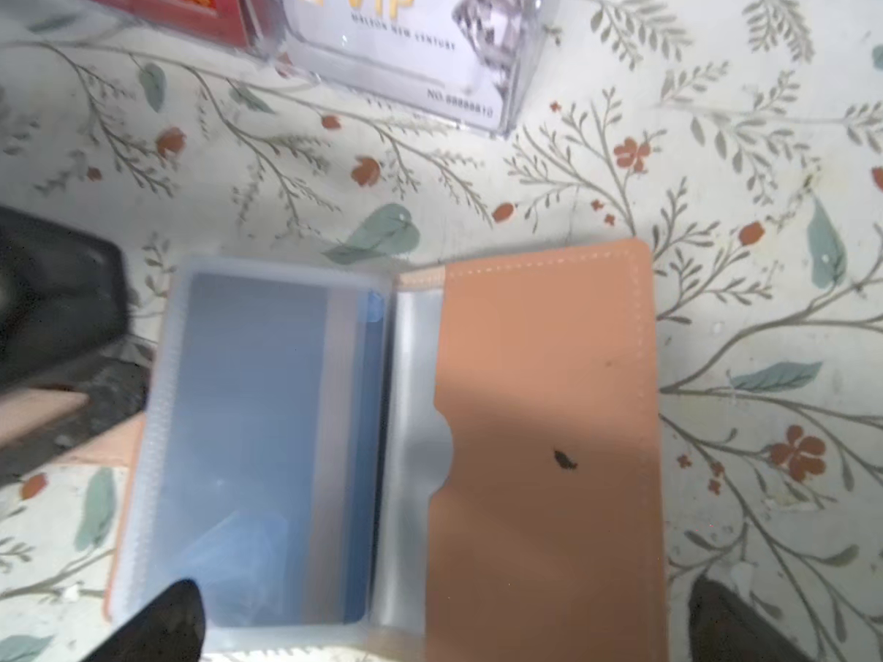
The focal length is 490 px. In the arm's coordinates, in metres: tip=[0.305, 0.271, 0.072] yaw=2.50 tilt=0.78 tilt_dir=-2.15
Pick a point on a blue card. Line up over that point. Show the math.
Blue card: at (259, 432)
Spot straight below the gripper: (450, 582)
Error right in the image ≈ -0.050 m
Error up in the image ≈ 0.035 m
Image right, in the arm's axes = (cos(yaw), sin(yaw)) = (cos(2.50), sin(2.50)) = (-0.801, 0.598)
Image up, in the arm's axes = (-sin(yaw), cos(yaw)) = (-0.598, -0.801)
Move = error right * image right + error up * image up = -0.050 * (-0.801, 0.598) + 0.035 * (-0.598, -0.801) = (0.019, -0.058) m
Goal = tip + move = (0.305, 0.271) + (0.019, -0.058) = (0.324, 0.213) m
Length of the move = sqrt(0.019^2 + (-0.058)^2) = 0.061 m
Already lined up (within 0.02 m)? 0.061 >= 0.02, so no
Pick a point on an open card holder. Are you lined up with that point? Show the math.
Open card holder: at (537, 480)
Spot straight below the gripper: (450, 582)
Error right in the image ≈ 0.023 m
Error up in the image ≈ 0.023 m
Image right, in the arm's axes = (cos(yaw), sin(yaw)) = (cos(2.50), sin(2.50)) = (-0.801, 0.598)
Image up, in the arm's axes = (-sin(yaw), cos(yaw)) = (-0.598, -0.801)
Move = error right * image right + error up * image up = 0.023 * (-0.801, 0.598) + 0.023 * (-0.598, -0.801) = (-0.032, -0.005) m
Goal = tip + move = (0.305, 0.271) + (-0.032, -0.005) = (0.273, 0.266) m
Length of the move = sqrt((-0.032)^2 + (-0.005)^2) = 0.032 m
Lined up (within 0.02 m)? 0.032 >= 0.02, so no
